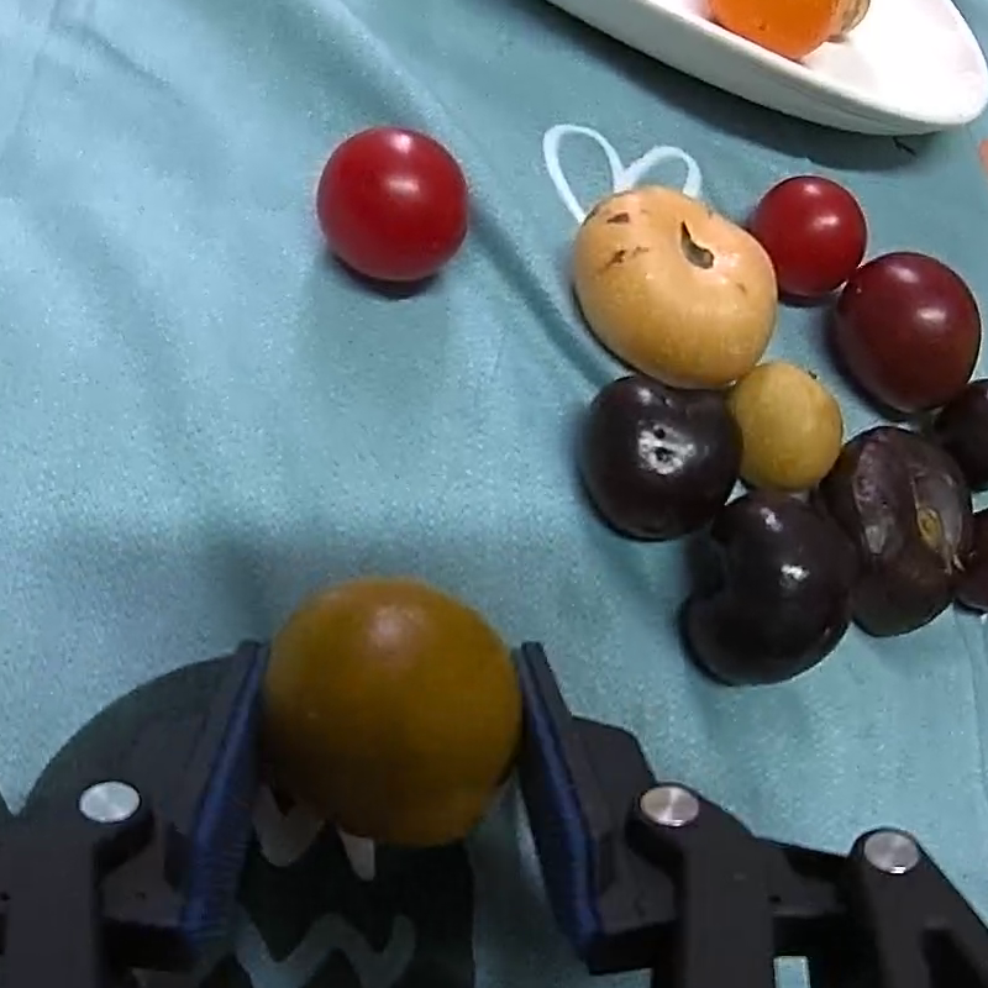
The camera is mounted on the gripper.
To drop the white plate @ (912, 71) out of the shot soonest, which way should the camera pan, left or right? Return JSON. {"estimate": "left"}
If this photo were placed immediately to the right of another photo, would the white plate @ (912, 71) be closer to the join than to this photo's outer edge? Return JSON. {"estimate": "no"}
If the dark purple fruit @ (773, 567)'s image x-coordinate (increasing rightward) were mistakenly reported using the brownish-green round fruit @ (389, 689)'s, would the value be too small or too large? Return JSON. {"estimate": "too small"}
